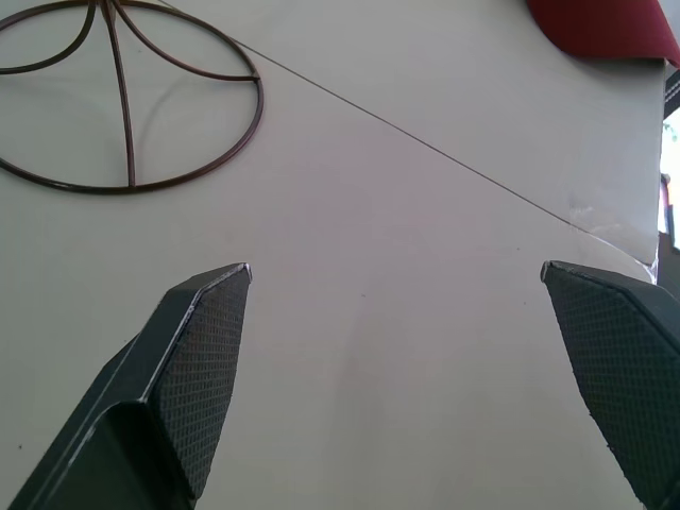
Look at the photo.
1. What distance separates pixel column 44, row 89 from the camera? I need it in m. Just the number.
0.206
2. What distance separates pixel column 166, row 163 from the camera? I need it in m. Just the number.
0.210
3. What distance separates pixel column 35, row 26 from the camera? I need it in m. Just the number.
0.226
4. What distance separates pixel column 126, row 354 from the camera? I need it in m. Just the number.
0.062
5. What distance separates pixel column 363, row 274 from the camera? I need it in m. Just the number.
0.211
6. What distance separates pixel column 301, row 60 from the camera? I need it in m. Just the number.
0.290
